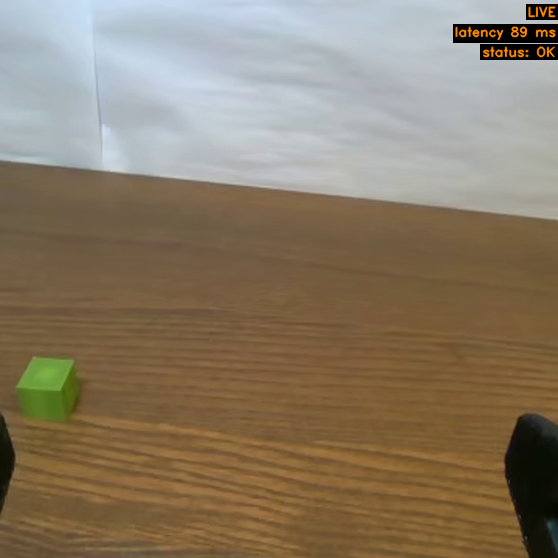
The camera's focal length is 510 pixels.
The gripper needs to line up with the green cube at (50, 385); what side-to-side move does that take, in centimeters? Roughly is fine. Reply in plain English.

I'd say 13 centimetres to the left.

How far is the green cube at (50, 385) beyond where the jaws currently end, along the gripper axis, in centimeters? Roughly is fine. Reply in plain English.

Roughly 16 centimetres ahead of the tips.

